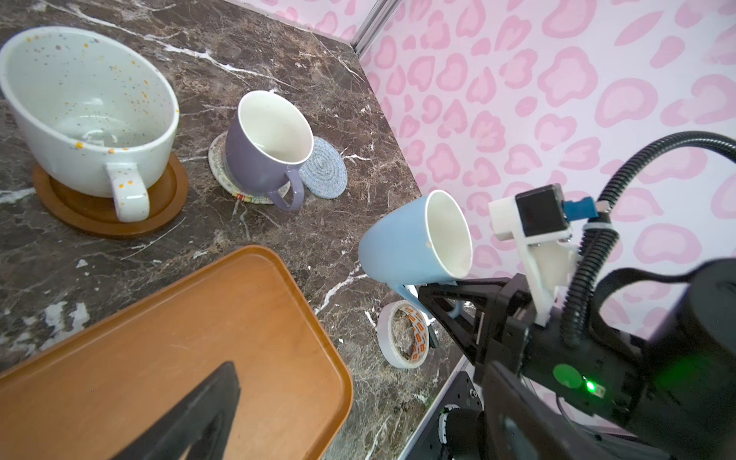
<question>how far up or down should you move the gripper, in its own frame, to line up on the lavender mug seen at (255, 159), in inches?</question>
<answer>For the arm to point straight at the lavender mug seen at (255, 159), its up/down shift in the tool frame is 1.1 in up.</answer>
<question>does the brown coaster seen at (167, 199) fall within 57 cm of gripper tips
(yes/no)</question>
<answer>yes</answer>
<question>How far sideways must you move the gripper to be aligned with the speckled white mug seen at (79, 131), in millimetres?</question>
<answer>250 mm left, more or less.</answer>
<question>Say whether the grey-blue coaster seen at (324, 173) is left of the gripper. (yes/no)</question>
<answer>yes</answer>
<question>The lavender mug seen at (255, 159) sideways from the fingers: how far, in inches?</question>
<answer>4.1 in left to line up with the lavender mug seen at (255, 159).</answer>
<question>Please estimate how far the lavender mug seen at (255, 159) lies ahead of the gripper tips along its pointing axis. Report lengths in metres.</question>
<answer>Approximately 0.210 m.</answer>
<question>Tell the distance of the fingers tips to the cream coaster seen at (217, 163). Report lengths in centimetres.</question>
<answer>30.9 cm.</answer>
